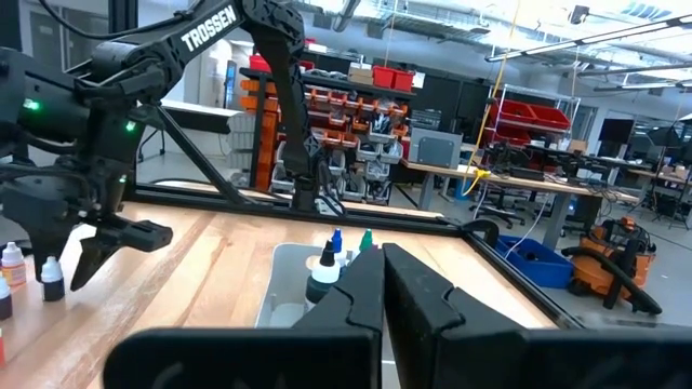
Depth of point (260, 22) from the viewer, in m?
0.50 m
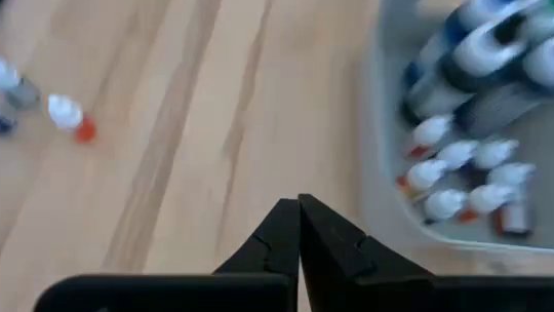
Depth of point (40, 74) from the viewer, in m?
0.27 m
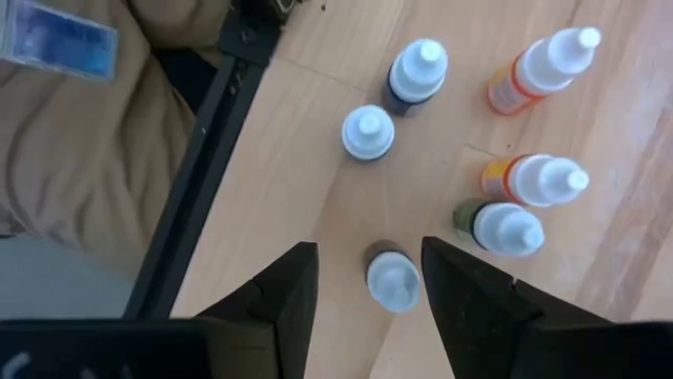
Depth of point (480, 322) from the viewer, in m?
0.07 m
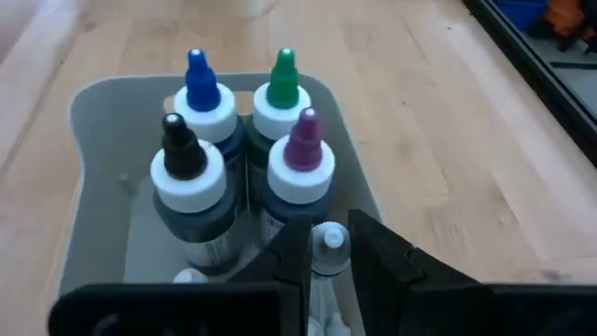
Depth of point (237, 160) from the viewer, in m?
0.15 m
